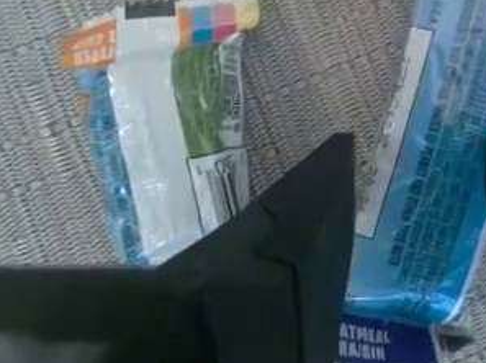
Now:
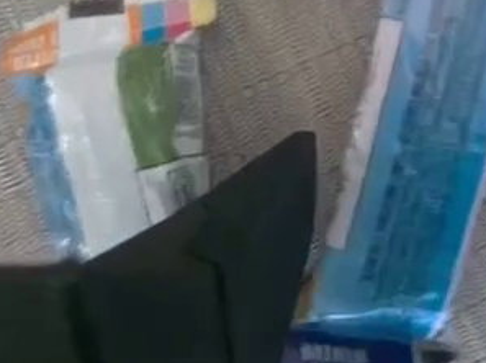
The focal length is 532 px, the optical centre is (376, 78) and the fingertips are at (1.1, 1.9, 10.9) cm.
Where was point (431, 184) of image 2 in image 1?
[453, 180]
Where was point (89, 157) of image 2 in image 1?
[144, 146]
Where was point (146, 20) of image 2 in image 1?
[195, 22]
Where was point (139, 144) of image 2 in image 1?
[191, 136]
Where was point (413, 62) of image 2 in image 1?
[440, 69]
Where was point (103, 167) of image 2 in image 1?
[157, 155]
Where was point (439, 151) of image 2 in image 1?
[461, 150]
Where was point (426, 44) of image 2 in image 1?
[453, 53]
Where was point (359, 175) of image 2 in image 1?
[388, 170]
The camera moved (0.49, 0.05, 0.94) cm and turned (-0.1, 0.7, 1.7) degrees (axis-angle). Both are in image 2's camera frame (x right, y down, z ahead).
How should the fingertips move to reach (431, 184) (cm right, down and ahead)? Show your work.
Same point in image 1: (453, 180)
Lens distortion: small
Corrected for the turn = (453, 180) rotated by (0.1, -0.7, -1.7) degrees = (449, 177)
Shift in x = 449 − 431 = 18 px
Pixels from centre = 449 − 376 = 73 px
Depth = (focal length × move right − pixels from centre × move ahead) ÷ shift = (532 × 0.49 − 73 × 0.94) ÷ 18 = (260.68 − 68.62) ÷ 18 = 192.06 ÷ 18 = 10.7 cm
Right of the camera = (x − centre x) × depth ÷ focal length = (431 − 376) × 10.7 ÷ 532 = 1.1 cm
Down from the camera = (y − centre y) × depth ÷ focal length = (184 − 78) × 10.7 ÷ 532 = 2.1 cm
Offset = (right, down, depth) − fingertips = (1.1, 2.1, 10.7) − (1.1, 1.9, 10.9) = (0.0, 0.2, -0.2) cm
Would closing now pinch that exact spot? yes
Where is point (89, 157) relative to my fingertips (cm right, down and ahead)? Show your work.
Same point in image 1: (144, 146)
Lens distortion: small
Corrected for the turn = (144, 146) rotated by (0.1, -0.7, -1.7) degrees = (138, 152)
Shift in x = 138 − 89 = 49 px
Pixels from centre = 138 − 376 = -238 px
Depth = (focal length × move right − pixels from centre × move ahead) ÷ shift = (532 × 0.49 − (-238) × 0.94) ÷ 49 = (260.68 − (-223.72)) ÷ 49 = 484.4 ÷ 49 = 9.9 cm
Right of the camera = (x − centre x) × depth ÷ focal length = (89 − 376) × 9.9 ÷ 532 = -5.3 cm
Down from the camera = (y − centre y) × depth ÷ focal length = (157 − 78) × 9.9 ÷ 532 = 1.5 cm
Offset = (right, down, depth) − fingertips = (-5.3, 1.5, 9.9) − (1.1, 1.9, 10.9) = (-6.4, -0.4, -1.0) cm
Would closing now pinch that exact spot? no
